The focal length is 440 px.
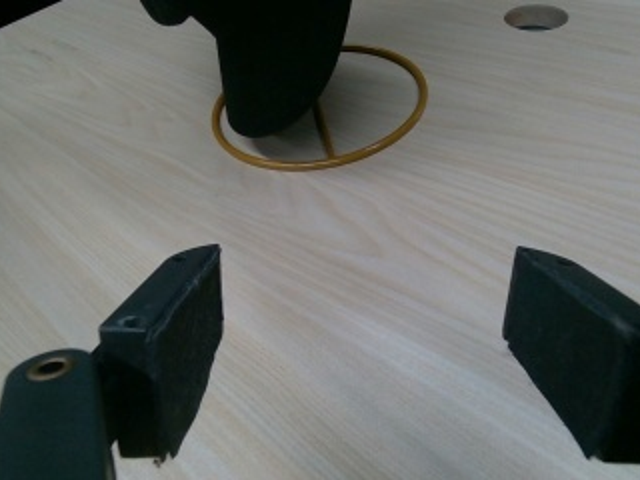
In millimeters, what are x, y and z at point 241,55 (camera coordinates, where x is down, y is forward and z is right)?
(-97, 227, -41)

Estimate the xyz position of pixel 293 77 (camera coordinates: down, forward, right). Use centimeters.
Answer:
(-8.4, 22.4, -1.4)

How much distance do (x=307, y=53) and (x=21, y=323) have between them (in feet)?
0.68

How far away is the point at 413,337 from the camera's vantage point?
192 millimetres

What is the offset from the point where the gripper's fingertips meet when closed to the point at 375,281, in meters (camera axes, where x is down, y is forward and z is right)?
(0.014, 0.102, 0.018)

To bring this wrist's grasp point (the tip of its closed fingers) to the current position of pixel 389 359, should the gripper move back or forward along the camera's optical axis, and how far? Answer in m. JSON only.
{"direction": "forward", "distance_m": 0.075}

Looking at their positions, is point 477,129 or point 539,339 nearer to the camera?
point 539,339

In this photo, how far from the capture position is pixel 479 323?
0.19 m

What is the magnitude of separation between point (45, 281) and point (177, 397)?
0.22 m

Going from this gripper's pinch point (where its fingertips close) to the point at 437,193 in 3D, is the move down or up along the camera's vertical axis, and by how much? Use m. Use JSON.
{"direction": "up", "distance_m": 0.033}

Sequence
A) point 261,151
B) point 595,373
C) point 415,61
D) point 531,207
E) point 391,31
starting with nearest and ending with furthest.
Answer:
point 595,373 < point 531,207 < point 261,151 < point 415,61 < point 391,31

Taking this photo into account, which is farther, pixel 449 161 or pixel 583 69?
pixel 583 69

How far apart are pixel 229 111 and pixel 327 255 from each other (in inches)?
4.45

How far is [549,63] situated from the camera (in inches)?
12.30

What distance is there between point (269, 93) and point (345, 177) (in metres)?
0.07

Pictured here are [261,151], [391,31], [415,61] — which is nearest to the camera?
[261,151]

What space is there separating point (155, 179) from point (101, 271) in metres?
0.08

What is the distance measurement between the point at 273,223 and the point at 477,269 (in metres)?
0.11

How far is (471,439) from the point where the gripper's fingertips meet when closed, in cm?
9.7

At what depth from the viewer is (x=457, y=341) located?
18.8 centimetres

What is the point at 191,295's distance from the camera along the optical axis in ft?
0.26

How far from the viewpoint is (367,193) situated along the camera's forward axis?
10.02 inches

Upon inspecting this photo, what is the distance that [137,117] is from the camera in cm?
35.0

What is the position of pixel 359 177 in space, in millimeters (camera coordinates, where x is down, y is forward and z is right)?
(-38, 264, 24)

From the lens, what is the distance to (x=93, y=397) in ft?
0.19

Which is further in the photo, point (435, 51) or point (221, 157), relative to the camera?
point (435, 51)

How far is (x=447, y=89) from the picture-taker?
12.23 inches
